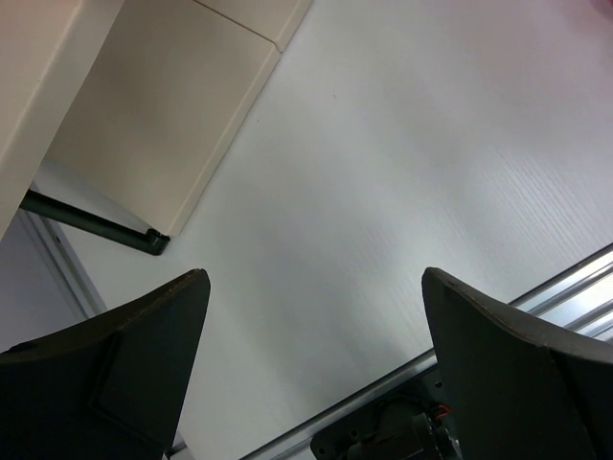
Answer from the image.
Input: How far back from the lens is the spot at (498, 226)? (in millimeters) No need to be exact.
Output: 370 millimetres
Input: Could you tell me how far apart the spot at (173, 347) and the spot at (550, 61) really are? (in millimeters) No need to be exact.
Output: 422 millimetres
Input: dist the spot at (498, 226) to the spot at (471, 425)? (in millimeters) No need to be exact.
Output: 310 millimetres
Input: camera to the spot at (268, 346) distance pls
(in millimeters) No need to be exact.
Output: 405 millimetres
Input: how about the spot at (190, 72), is it farther than 200 millimetres from the camera
Reply YES or NO.
Output: YES
